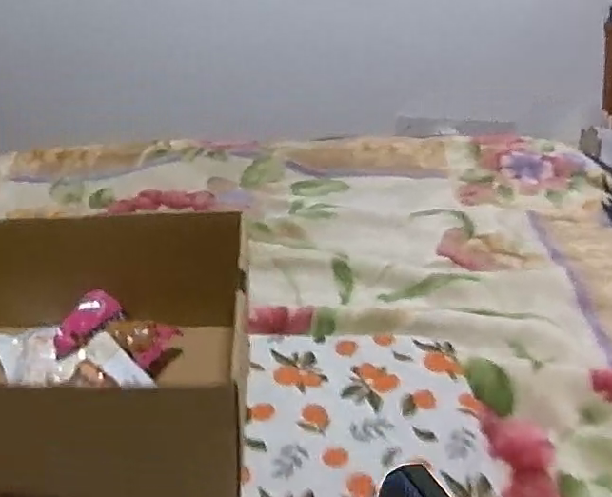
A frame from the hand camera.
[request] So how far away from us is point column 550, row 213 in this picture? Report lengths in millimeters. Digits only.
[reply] 901
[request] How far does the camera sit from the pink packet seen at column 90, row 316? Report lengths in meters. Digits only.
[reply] 0.529
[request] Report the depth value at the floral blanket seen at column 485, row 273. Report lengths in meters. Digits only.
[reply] 0.733
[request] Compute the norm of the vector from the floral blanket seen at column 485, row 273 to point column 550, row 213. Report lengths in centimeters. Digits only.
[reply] 25.5
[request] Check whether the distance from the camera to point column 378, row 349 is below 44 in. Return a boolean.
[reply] true
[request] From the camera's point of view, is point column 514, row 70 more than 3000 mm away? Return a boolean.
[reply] false
